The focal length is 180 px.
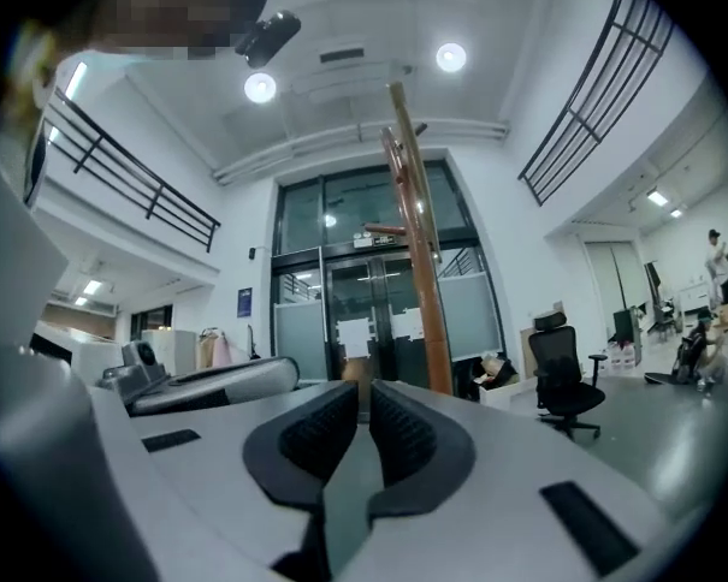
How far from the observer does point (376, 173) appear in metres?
3.617

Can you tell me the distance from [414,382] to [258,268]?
3.160 meters

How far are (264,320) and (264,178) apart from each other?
3185 millimetres

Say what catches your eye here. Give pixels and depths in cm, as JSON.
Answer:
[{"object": "pole", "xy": [420, 259], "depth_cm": 29.8}]

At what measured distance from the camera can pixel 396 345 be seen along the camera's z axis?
266.8 cm

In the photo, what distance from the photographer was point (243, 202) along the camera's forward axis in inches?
130.89

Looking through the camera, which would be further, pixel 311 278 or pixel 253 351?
pixel 311 278

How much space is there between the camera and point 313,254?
3.117m

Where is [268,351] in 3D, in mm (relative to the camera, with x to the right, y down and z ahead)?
(-1581, 1016, 2738)

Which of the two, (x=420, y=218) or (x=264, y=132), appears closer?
(x=420, y=218)

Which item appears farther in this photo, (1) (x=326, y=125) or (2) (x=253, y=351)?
(1) (x=326, y=125)

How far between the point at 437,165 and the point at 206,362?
226.86 inches

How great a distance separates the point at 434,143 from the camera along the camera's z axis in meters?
3.213

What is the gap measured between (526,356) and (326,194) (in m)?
4.649

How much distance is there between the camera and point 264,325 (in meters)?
2.744

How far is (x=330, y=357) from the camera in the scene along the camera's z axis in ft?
8.845

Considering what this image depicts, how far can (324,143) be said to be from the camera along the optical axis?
308.5cm

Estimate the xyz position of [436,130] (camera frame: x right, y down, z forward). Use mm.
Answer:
(1562, -3456, 2990)
